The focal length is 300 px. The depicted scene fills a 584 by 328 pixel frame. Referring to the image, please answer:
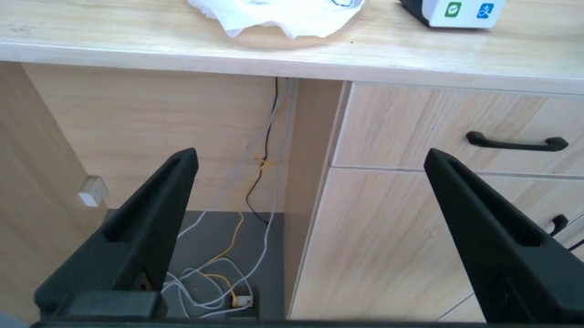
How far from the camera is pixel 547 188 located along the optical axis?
50.7 cm

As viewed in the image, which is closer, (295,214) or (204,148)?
(295,214)

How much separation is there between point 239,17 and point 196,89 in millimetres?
616

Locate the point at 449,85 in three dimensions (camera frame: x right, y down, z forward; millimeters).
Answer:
(187, -99, 341)

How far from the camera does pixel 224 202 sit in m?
1.251

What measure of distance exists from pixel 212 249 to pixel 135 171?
0.407 m

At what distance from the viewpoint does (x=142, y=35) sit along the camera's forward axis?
1.087 feet

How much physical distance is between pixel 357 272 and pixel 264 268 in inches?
22.09

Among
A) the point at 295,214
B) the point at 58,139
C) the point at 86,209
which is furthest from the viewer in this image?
the point at 86,209

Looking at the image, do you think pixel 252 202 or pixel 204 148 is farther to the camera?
pixel 252 202

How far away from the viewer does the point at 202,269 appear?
112.0cm

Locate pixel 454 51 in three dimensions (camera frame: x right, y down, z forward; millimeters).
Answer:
(191, -137, 337)

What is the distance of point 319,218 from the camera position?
1.631 feet

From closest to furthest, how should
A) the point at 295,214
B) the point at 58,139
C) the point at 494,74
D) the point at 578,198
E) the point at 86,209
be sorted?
the point at 494,74 → the point at 578,198 → the point at 295,214 → the point at 58,139 → the point at 86,209

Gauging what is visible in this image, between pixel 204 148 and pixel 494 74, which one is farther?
pixel 204 148

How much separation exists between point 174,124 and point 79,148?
1.202 feet

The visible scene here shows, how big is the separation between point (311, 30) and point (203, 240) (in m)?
1.039

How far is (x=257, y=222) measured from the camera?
1237 millimetres

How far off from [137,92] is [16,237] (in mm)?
513

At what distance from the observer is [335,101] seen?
1.240 ft

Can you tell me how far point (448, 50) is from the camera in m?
0.338

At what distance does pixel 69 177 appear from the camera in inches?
39.92

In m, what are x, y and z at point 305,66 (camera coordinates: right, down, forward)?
(0.020, -0.110, 0.315)
